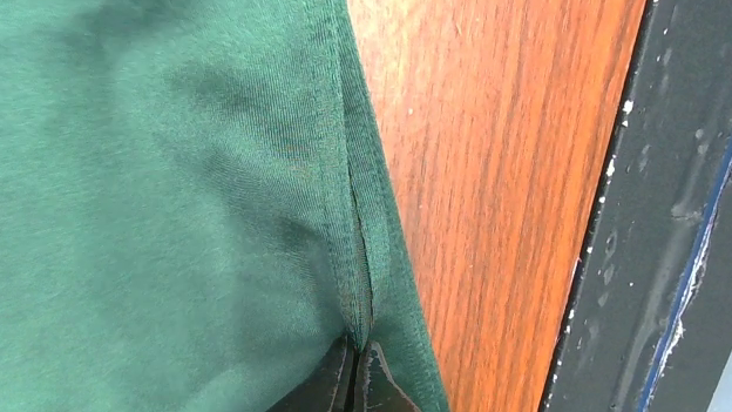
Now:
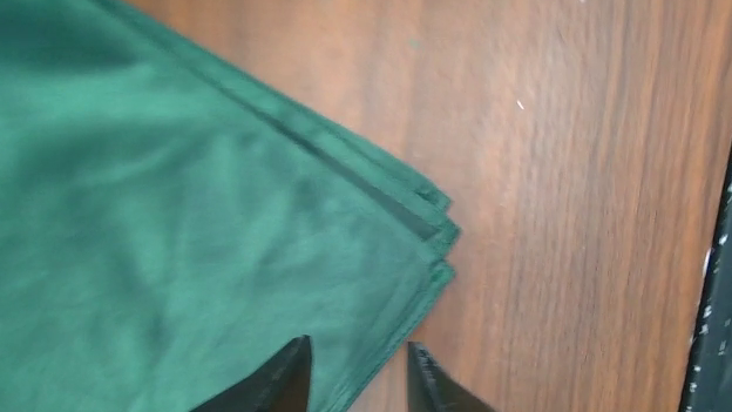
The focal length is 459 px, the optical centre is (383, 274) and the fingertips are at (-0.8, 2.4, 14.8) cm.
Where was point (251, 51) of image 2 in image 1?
out of view
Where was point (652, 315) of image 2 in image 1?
[527, 323]
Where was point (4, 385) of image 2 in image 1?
out of view
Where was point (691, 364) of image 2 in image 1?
[554, 359]
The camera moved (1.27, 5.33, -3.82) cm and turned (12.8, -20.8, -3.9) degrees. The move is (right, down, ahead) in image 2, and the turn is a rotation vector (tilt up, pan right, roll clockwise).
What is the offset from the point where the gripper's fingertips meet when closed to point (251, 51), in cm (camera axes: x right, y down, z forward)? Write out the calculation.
Same point in image 1: out of view, so can't triangulate
Depth by eye ~ 20.0 cm
Right of the camera ~ -5.8 cm
Down from the camera ~ -9.9 cm
From the fingertips = (right, down, depth) - fingertips = (-5.8, -9.9, 20.0) - (-0.8, 2.4, 14.8) = (-5.0, -12.3, 5.2) cm
Would closing now pinch that exact spot? no
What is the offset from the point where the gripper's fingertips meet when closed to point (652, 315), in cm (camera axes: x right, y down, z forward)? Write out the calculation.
Same point in image 1: (527, 323)
Lens distortion: small
Without the rotation = (527, 323) rotated by (-12.8, 20.8, 3.9) degrees = (753, 476)
Disparity in y = 476 - 315 = 161 px
Pixels from centre = 476 - 274 = 202 px
Depth = (focal length * move down - pixels from centre * move ahead) / disparity = (459 * 5.33 - 202 * (-3.82)) / 161 = (2446.47 - (-771.64)) / 161 = 3218.11 / 161 = 20.0 cm
Right of the camera ~ 11.9 cm
Down from the camera ~ 1.8 cm
From the fingertips = (right, down, depth) - fingertips = (11.9, 1.8, 20.0) - (-0.8, 2.4, 14.8) = (12.7, -0.6, 5.2) cm
Would closing now pinch that exact spot? no
